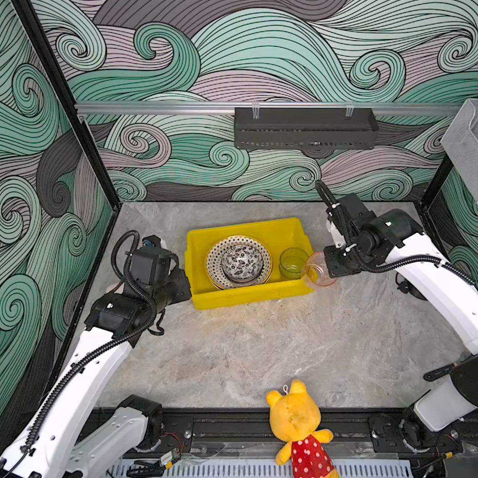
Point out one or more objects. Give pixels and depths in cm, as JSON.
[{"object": "dotted plate yellow rim", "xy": [234, 262], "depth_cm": 95.9}, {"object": "black leaf patterned bowl", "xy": [241, 263], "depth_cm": 96.1}, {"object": "yellow plush bear red dress", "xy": [295, 417], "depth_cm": 70.3}, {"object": "white slotted cable duct", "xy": [375, 470], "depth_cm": 71.2}]
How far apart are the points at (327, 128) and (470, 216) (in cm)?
53.6
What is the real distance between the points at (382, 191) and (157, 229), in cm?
85.0
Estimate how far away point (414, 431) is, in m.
0.65
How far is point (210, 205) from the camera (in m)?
1.24
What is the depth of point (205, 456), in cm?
72.9
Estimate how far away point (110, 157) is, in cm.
113.0
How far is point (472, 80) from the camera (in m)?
0.92
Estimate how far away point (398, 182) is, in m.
1.21
